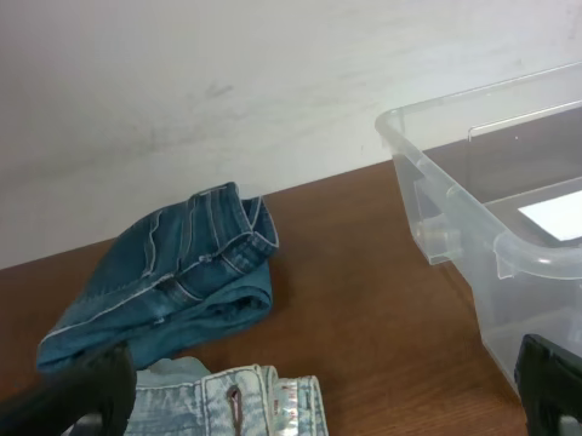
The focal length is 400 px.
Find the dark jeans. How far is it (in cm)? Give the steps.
Pixel: (177, 291)
Edges: (57, 323), (277, 239)
Span in pixels = sqrt((277 - 57)^2 + (323 - 239)^2) = 235 px
Actual span: about 21.9 cm
Distance from the camera = focal length * actual span / span in pixels = 400 * 21.9 / 235 = 37.3 cm
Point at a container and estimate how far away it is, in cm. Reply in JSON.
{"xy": [503, 145], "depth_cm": 41.6}
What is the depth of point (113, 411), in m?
0.09
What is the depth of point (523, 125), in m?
0.41
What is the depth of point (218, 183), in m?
0.61
